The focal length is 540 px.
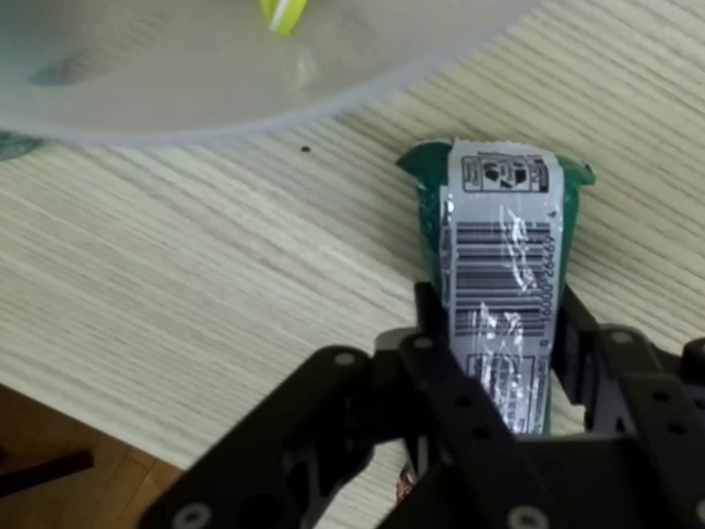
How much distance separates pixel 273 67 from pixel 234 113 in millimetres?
35

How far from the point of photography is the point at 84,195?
184 millimetres

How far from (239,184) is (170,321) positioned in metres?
0.06

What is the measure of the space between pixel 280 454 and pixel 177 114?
5.8cm

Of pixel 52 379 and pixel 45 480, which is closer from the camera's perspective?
pixel 52 379

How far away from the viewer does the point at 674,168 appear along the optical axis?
0.15 meters

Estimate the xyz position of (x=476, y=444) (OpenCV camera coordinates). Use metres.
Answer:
(0.019, 0.028, 0.083)

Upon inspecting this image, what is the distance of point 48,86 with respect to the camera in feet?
0.34

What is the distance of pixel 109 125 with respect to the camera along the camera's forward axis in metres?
0.09

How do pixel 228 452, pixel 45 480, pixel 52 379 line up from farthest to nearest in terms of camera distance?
pixel 45 480 → pixel 52 379 → pixel 228 452

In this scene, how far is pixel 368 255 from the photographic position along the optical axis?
176 millimetres

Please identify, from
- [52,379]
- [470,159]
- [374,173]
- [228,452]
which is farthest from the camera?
[52,379]

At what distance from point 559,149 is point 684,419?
0.306 ft

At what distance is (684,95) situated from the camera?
146 millimetres

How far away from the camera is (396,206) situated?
169 millimetres

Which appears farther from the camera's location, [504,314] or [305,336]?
[305,336]

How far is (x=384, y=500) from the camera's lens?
206 millimetres

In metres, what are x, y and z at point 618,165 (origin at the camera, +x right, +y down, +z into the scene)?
(0.080, -0.030, 0.155)

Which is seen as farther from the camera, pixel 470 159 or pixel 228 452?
pixel 470 159

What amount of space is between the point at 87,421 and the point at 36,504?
50.14 inches

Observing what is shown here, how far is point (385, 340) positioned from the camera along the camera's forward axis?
13.8cm

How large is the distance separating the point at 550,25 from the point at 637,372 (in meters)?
0.10

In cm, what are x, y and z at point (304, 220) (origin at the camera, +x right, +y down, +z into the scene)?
(-1.5, -1.4, 17.5)
